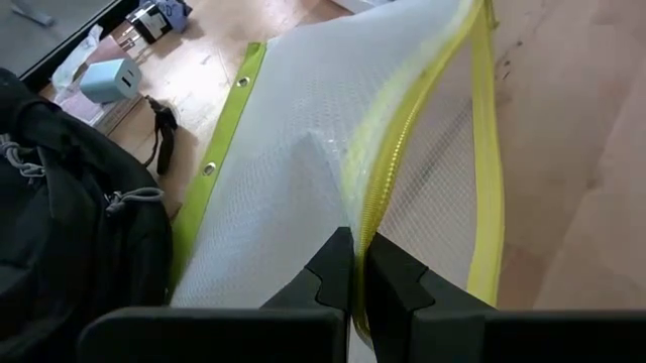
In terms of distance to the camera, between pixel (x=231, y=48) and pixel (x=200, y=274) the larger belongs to pixel (x=231, y=48).
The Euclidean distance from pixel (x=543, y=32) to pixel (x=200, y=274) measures 13.7 in.
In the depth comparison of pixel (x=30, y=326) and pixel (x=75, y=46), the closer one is pixel (x=30, y=326).
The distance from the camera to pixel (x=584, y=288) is 7.3 in.
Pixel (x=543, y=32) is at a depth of 11.2 in.
